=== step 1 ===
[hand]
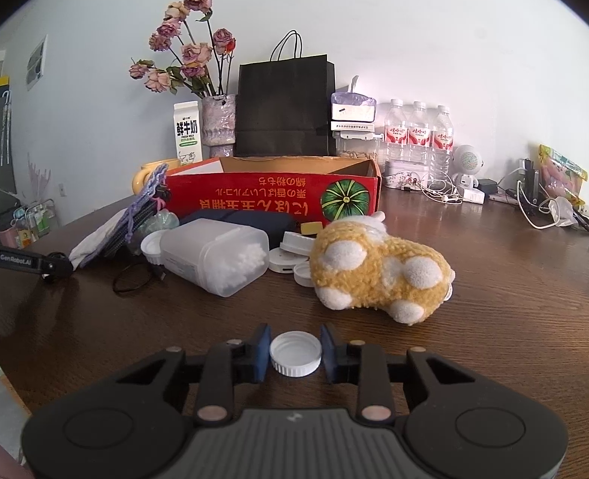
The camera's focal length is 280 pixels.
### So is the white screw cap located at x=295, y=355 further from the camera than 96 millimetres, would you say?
Yes.

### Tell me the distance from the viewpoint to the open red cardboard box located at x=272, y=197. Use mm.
349 millimetres.

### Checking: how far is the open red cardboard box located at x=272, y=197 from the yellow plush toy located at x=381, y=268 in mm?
208 millimetres.

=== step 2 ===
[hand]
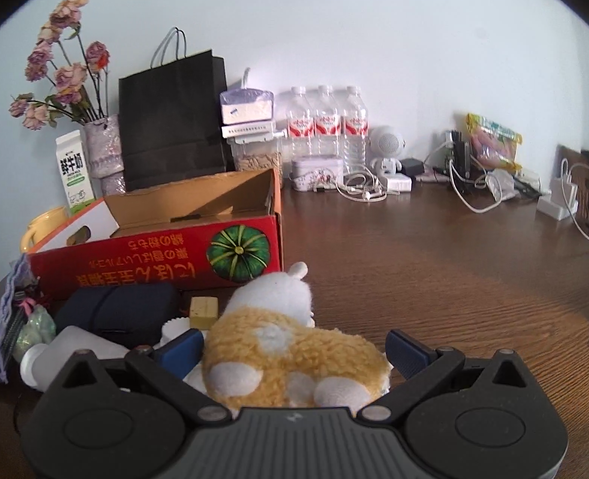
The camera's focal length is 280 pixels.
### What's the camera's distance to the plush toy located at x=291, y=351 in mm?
110 millimetres.

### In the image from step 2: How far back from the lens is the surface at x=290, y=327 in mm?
118 millimetres.

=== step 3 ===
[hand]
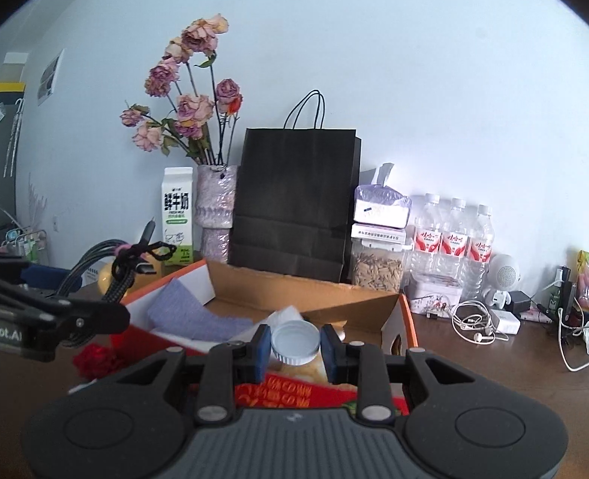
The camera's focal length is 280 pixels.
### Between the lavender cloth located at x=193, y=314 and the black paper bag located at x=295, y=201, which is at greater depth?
The black paper bag.

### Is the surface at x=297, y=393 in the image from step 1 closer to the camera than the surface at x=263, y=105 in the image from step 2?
Yes.

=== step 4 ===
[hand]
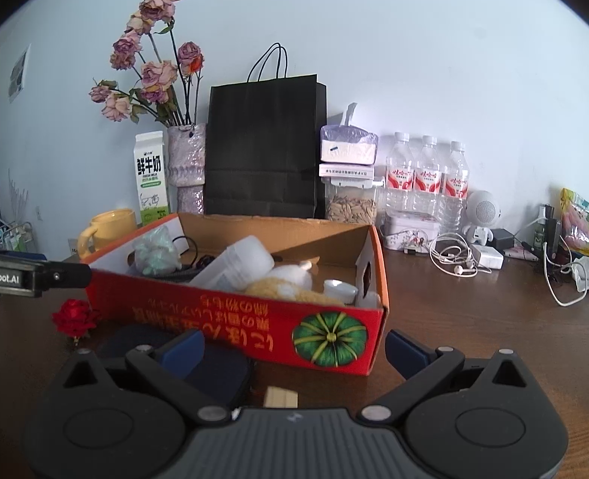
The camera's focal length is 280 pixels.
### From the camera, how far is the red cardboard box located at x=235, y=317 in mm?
216 millimetres.

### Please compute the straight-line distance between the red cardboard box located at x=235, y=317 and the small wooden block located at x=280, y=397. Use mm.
78 millimetres.

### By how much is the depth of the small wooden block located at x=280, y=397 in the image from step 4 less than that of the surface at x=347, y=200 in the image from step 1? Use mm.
165 millimetres.

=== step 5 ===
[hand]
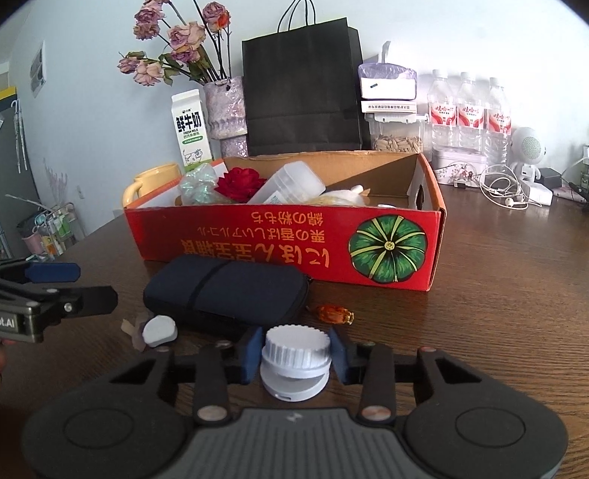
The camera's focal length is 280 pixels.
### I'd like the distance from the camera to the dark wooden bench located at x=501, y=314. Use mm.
169 millimetres.

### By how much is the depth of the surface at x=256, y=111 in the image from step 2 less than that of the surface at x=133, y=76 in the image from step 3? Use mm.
304 millimetres.

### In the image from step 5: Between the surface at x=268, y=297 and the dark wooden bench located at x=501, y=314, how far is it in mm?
181 millimetres.

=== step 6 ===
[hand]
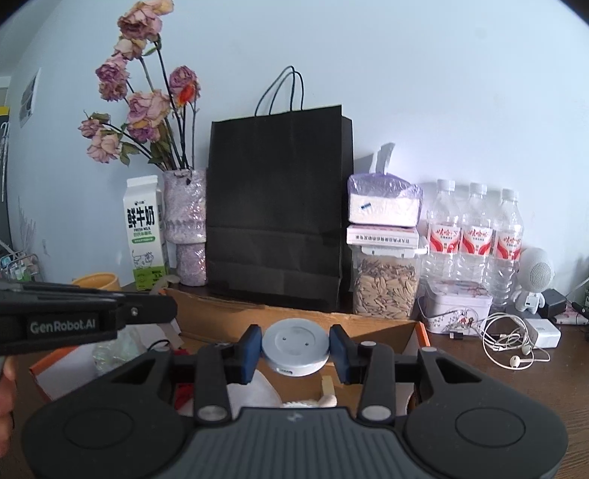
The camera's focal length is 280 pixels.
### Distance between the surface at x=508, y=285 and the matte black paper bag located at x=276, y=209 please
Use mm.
435 millimetres.

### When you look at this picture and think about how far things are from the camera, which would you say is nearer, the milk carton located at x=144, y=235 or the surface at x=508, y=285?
The surface at x=508, y=285.

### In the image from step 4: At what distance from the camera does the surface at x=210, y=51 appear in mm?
599 millimetres.

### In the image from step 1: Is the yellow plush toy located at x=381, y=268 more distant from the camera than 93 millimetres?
Yes.

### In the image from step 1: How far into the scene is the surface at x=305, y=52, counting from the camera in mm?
676 millimetres.

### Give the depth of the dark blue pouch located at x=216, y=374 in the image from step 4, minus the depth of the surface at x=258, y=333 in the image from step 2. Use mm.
66 millimetres.

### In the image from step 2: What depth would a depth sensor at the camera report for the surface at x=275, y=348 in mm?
110 millimetres.

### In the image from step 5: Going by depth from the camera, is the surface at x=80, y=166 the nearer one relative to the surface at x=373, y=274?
No.

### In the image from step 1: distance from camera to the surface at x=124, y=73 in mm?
866 millimetres.

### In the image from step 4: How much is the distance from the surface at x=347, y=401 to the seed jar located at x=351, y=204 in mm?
391 millimetres.

